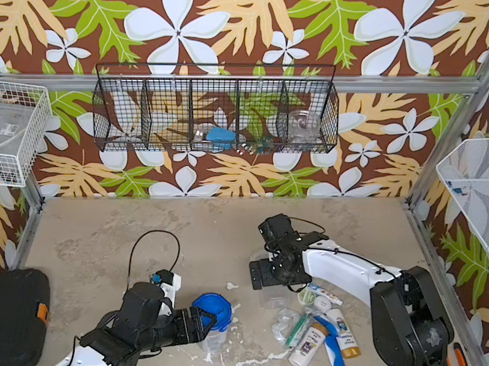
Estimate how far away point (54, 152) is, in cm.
113.2
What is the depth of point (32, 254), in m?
1.110
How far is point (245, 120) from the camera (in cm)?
101.5
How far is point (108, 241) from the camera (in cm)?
113.4
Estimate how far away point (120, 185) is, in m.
1.240
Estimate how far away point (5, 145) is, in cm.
83.7
